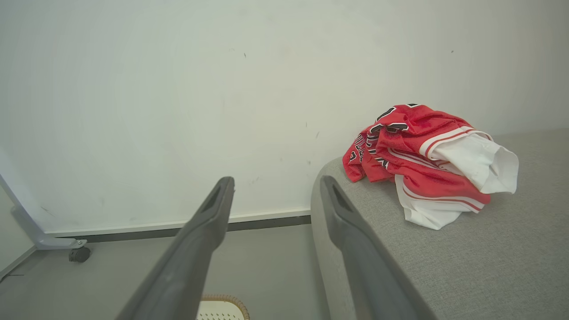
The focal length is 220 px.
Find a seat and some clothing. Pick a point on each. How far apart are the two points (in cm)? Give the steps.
Seat: at (467, 258), depth ≈ 24.5 cm
Clothing: at (422, 151), depth ≈ 30.8 cm
Gap in the image plane ≈ 13.3 cm
Depth gap = 30.8 − 24.5 = 6.3 cm
Distance = √(gap in the image plane² + depth gap²) = √(13.3² + 6.3²) = 14.7 cm
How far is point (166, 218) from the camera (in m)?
0.813
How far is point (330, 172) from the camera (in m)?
0.510
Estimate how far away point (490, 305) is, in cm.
20.1
